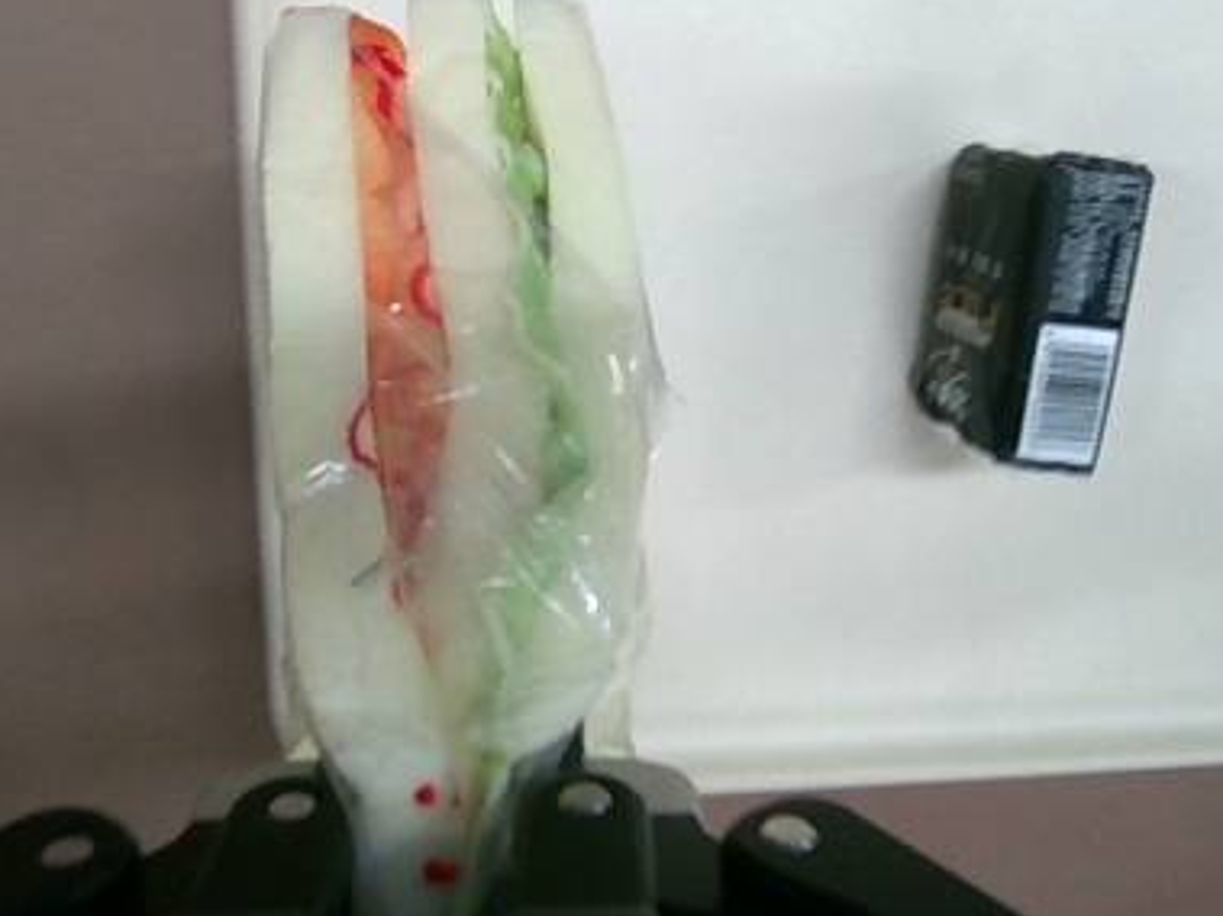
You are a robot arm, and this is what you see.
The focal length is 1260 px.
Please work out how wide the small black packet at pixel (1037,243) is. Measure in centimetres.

Around 5.0 cm

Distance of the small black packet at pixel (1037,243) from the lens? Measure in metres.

Around 0.283 m

